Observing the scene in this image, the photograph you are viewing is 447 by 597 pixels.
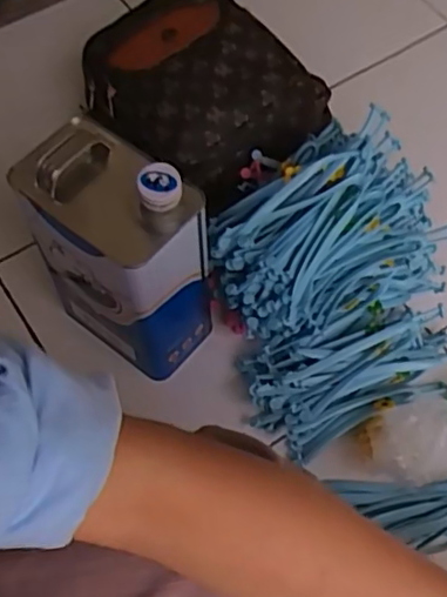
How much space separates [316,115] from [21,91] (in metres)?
0.483

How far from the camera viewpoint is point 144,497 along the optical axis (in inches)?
10.50

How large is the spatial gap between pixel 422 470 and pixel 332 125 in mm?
393

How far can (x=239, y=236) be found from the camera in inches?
27.53

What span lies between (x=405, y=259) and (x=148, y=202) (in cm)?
30.5

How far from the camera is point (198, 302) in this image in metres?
0.737

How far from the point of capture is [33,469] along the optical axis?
235mm

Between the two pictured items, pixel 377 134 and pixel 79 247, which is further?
pixel 377 134

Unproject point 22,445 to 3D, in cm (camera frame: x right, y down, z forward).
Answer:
(-7.1, 5.3, 23.4)

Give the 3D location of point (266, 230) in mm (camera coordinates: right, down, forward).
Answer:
(46, -69, 707)

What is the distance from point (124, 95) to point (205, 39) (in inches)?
4.49

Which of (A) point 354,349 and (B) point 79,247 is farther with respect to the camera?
(A) point 354,349

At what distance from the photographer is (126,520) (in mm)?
271

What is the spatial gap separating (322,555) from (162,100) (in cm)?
62.2

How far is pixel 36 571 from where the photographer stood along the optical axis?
36.1 centimetres

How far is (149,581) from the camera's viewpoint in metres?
0.333

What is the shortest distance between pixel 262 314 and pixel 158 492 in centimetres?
45.1

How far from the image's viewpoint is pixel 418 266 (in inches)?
30.31

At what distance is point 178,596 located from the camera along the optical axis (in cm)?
32.6

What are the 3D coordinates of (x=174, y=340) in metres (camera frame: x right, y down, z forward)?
(-0.053, 0.047, 0.723)
